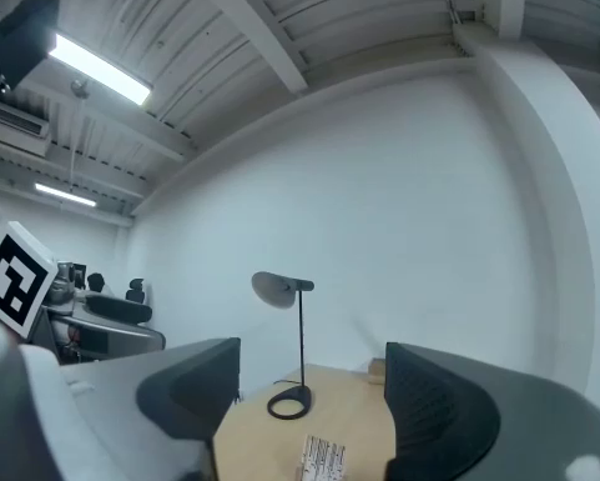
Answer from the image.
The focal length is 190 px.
1. How far back from the lens is the spot at (145, 214) in m?
3.13
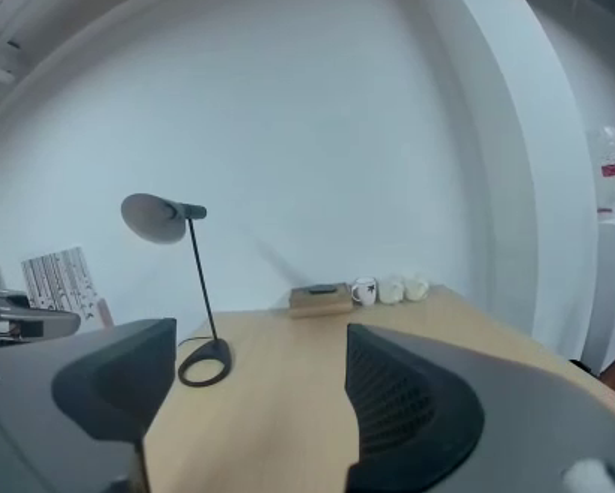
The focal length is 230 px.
2. How far back from the lens is the spot at (102, 72) in m?
0.75
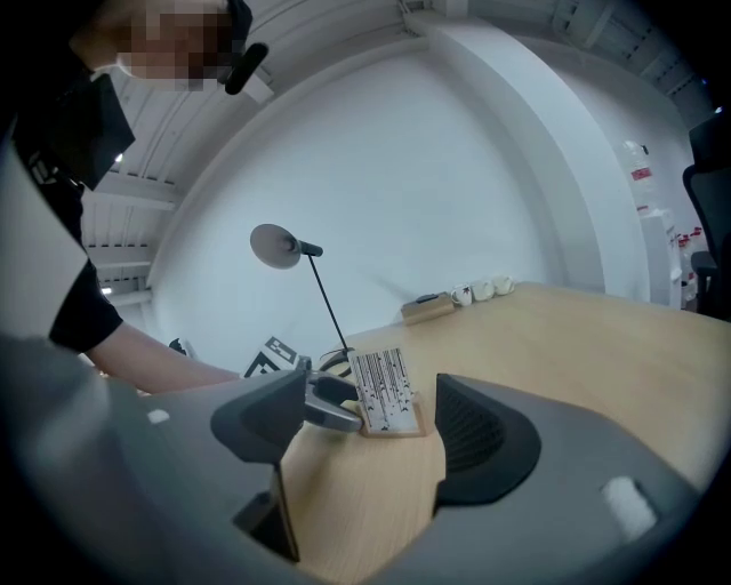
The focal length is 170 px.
3. How far back from the lens is the spot at (460, 354) in m?
0.37
